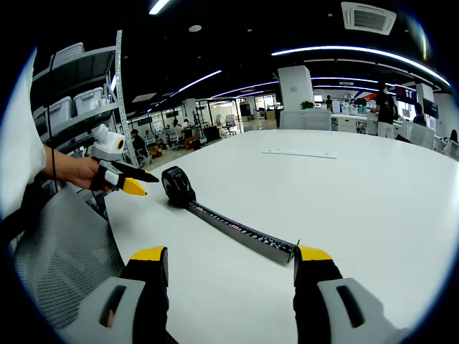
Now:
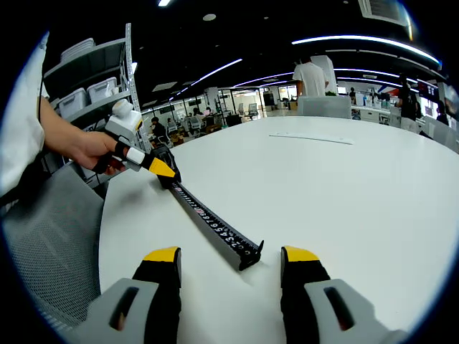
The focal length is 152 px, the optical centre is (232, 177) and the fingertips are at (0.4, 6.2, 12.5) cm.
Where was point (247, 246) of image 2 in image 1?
[287, 247]
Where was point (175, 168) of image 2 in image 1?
[189, 189]
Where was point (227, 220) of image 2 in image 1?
[258, 229]
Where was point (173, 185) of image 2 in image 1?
[191, 204]
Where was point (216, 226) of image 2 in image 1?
[251, 234]
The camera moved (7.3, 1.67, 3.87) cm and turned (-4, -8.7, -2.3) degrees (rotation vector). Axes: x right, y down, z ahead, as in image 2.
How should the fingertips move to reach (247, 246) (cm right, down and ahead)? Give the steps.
Same point in image 1: (287, 247)
Lens distortion: too large to triangulate
Estimated depth ≈ 12.2 cm
Right of the camera ≈ 1.4 cm
Down from the camera ≈ 6.0 cm
Offset = (right, down, depth) − fingertips = (1.4, 6.0, 12.2) − (0.4, 6.2, 12.5) = (1.0, -0.2, -0.3) cm
Would the fingertips close on that exact spot? yes
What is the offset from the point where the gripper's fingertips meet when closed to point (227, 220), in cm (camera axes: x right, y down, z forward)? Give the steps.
Same point in image 1: (258, 229)
Lens distortion: small
Without the rotation = (258, 229) rotated by (4, 8.7, 2.3) degrees = (280, 221)
Disparity in x = 280 − 227 = 53 px
Pixels from centre = 280 − 232 = 48 px
Depth = (focal length × move right − pixels from centre × move ahead) ÷ disparity = (152 × 7.3 − 48 × 3.87) ÷ 53 = (1109.6 − 185.76) ÷ 53 = 923.84 ÷ 53 = 17.4 cm
Right of the camera ≈ -0.5 cm
Down from the camera ≈ 5.1 cm
Offset = (right, down, depth) − fingertips = (-0.5, 5.1, 17.4) − (0.4, 6.2, 12.5) = (-0.9, -1.1, 4.9) cm
Would the fingertips close on that exact spot? no
